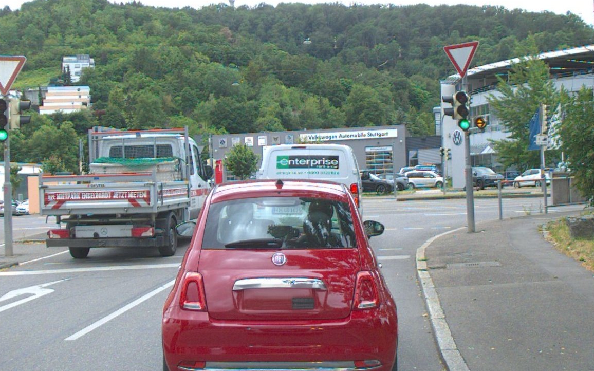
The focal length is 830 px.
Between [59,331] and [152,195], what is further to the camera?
[152,195]

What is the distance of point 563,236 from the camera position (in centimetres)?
1491

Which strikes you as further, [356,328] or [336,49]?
[336,49]

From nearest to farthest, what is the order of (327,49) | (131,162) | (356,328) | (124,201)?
(356,328)
(124,201)
(131,162)
(327,49)

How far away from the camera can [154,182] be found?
1598 centimetres

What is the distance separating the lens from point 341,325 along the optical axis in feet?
17.0

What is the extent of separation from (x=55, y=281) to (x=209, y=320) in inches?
306

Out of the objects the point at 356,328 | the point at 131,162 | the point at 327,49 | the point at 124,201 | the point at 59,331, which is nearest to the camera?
the point at 356,328

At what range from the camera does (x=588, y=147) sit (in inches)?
675

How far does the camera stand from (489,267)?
11852mm

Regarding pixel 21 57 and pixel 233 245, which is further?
pixel 21 57

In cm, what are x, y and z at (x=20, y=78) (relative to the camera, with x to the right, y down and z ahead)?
(-557, -205, 1653)

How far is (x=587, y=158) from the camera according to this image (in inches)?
674

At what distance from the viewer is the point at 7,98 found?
54.1ft

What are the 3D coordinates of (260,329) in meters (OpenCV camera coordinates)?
(-0.23, 0.85, 5.16)

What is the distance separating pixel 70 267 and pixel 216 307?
9.65 meters

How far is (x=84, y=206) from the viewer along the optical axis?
14064mm

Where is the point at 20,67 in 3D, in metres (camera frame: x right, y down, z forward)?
(-5.54, -2.26, 16.44)

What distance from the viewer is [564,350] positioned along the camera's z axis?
6856mm

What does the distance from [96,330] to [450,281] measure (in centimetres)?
469

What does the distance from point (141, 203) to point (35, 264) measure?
2.47 metres

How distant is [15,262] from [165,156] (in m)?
3.53

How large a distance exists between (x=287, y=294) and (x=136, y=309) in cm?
491
